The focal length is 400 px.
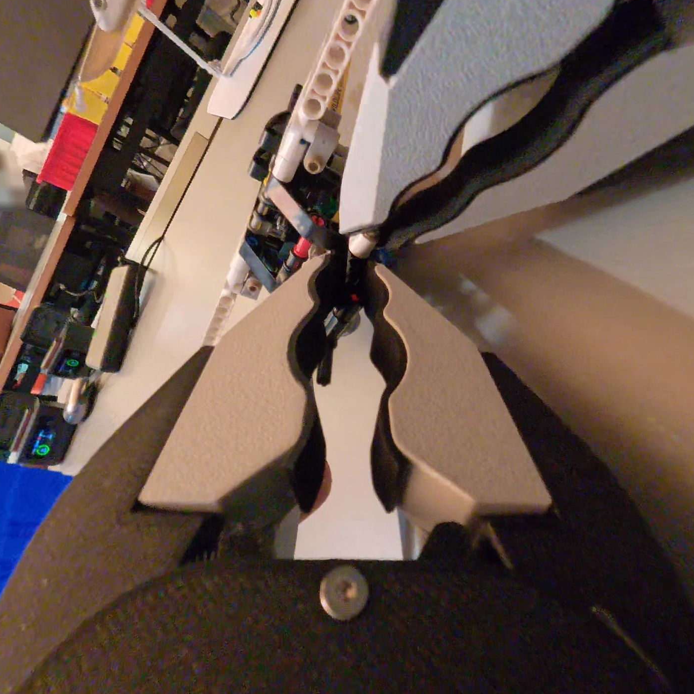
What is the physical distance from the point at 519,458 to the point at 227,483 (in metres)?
0.051

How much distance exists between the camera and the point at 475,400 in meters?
0.084

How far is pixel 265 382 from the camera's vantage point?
89 millimetres

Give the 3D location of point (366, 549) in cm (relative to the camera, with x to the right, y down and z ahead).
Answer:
(0.8, 7.3, 15.2)

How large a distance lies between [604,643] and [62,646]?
6.2 centimetres

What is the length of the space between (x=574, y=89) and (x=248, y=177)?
31.5 centimetres

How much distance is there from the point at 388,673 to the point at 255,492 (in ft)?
0.104

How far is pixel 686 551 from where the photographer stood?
0.090 metres

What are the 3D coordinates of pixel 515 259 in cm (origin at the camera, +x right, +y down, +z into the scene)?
(5.9, -3.1, 13.7)

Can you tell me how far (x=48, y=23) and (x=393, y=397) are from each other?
0.466 metres

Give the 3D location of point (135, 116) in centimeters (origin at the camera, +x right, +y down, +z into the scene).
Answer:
(-81.0, -88.8, 149.2)

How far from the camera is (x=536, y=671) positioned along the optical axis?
0.046 metres

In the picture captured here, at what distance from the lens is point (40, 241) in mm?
2136

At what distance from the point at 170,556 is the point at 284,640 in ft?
0.071

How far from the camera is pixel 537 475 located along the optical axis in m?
0.070

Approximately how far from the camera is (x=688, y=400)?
95mm

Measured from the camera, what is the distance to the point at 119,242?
6.320 feet

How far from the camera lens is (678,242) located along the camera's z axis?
4.05 inches
